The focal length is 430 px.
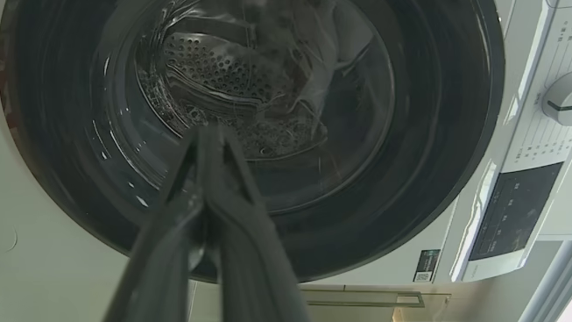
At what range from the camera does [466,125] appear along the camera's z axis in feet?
1.426

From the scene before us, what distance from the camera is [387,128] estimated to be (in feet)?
1.528

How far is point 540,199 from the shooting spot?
60.3cm

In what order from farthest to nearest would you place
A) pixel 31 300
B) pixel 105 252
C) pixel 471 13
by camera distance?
pixel 31 300 → pixel 105 252 → pixel 471 13

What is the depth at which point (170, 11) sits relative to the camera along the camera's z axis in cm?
41.3

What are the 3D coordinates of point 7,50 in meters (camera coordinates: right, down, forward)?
(-0.256, -0.101, 0.352)

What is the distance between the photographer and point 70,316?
3.486 ft

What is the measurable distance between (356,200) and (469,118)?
14.8 centimetres

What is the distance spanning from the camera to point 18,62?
0.360 meters

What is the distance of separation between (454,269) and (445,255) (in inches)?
1.70

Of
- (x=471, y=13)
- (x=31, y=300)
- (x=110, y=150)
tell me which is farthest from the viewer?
(x=31, y=300)

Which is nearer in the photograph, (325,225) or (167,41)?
(167,41)

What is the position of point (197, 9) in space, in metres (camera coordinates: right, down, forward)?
(-0.088, -0.155, 0.422)

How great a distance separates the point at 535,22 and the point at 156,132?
1.311ft

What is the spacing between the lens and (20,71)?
365 millimetres

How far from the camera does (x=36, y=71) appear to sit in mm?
370

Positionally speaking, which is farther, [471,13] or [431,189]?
[431,189]

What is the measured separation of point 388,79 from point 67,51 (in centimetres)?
31.2

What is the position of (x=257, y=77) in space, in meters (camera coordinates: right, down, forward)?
(-0.031, -0.093, 0.478)

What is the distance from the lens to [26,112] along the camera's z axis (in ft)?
1.274

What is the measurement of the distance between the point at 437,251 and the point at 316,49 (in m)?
0.325

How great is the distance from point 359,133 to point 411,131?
2.05 inches
